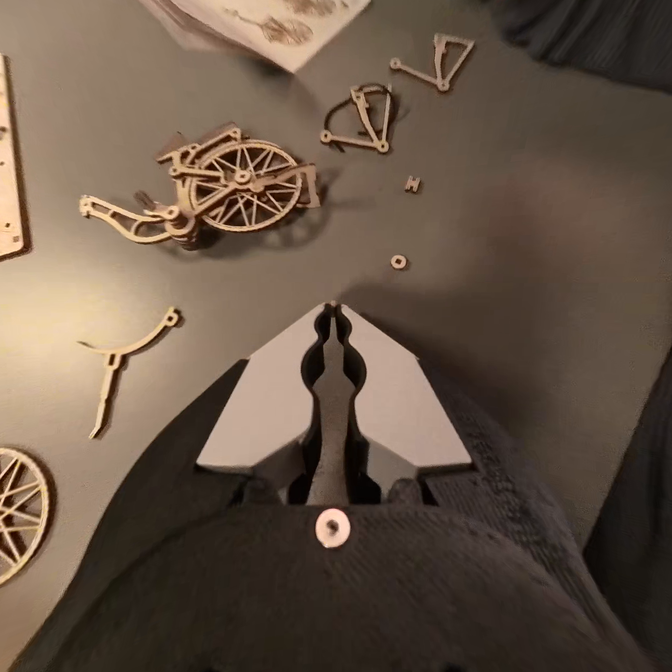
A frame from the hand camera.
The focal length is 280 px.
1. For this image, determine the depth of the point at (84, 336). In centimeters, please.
16.4 centimeters
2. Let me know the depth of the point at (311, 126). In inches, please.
7.6 inches
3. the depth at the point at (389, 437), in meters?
0.071 meters
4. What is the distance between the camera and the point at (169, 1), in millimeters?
135 millimeters
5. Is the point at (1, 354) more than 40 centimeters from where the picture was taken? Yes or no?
no
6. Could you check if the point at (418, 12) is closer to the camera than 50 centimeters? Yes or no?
yes
